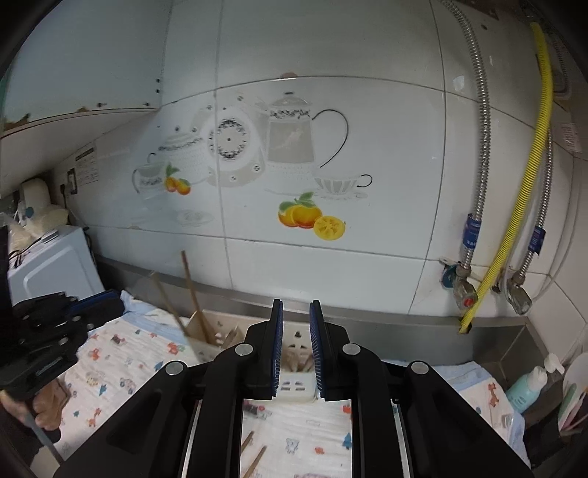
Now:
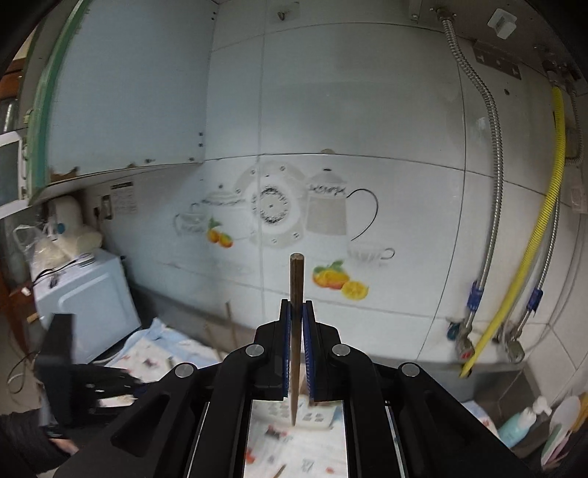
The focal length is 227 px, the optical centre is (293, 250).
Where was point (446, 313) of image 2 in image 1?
[439, 254]
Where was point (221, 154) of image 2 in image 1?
[177, 96]
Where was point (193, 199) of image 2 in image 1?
[150, 149]
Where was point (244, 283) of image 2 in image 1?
[205, 233]
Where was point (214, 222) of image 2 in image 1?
[171, 169]
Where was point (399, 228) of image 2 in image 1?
[375, 151]
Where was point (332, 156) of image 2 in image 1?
[294, 79]
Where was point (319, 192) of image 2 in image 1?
[281, 117]
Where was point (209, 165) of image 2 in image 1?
[166, 109]
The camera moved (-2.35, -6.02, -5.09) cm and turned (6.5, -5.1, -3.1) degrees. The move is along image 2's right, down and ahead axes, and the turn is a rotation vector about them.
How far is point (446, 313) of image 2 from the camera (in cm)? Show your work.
Match in image 1: (439, 254)
Lens distortion: too large to triangulate
Estimated depth ~ 32.2 cm
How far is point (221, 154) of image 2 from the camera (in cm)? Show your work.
Match in image 1: (177, 96)
Lens distortion: too large to triangulate
Estimated depth ~ 37.8 cm
